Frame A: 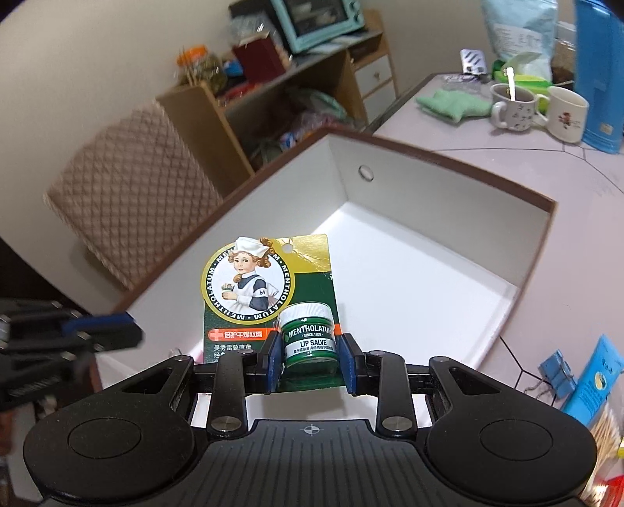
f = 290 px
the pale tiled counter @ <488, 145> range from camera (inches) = 14.9
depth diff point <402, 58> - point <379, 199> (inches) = 27.1
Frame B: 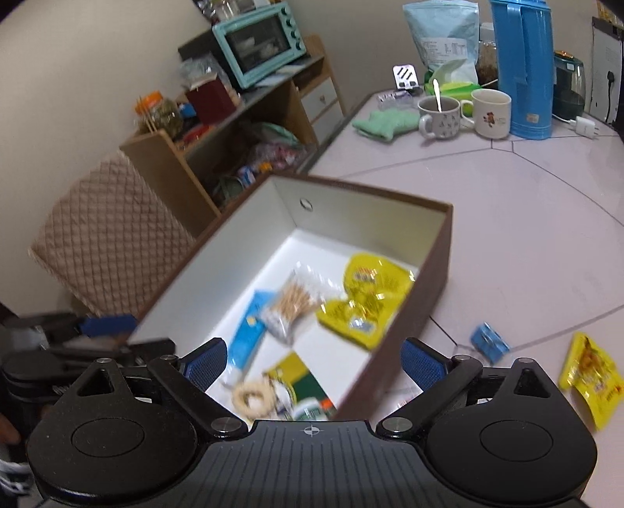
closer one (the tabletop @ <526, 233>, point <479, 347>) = point <479, 347>
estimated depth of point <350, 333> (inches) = 12.2
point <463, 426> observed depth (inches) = 2.0
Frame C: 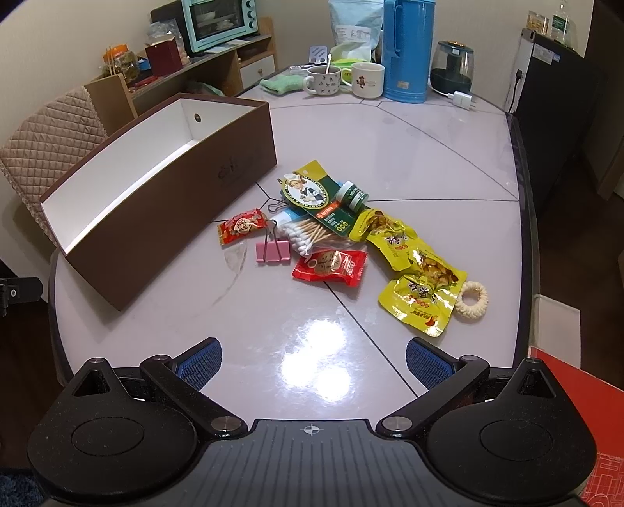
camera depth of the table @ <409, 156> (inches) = 19.0
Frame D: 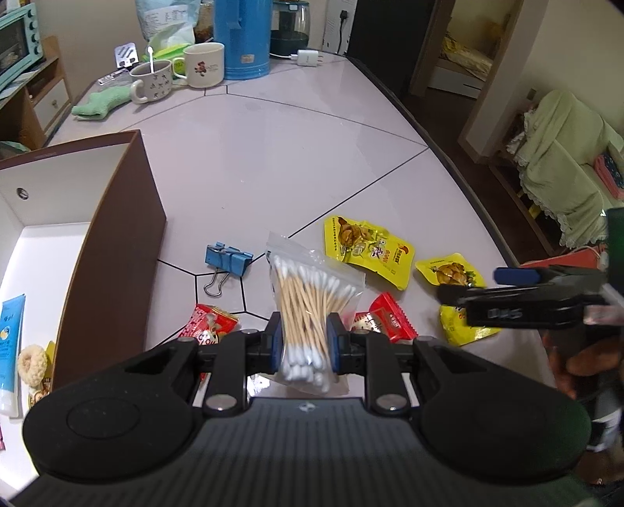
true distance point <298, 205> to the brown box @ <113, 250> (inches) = 8.5
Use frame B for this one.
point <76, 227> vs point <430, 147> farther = point <76, 227>
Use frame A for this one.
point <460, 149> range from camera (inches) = 15.4
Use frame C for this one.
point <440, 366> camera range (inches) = 3.8
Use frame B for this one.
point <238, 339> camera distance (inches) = 13.5
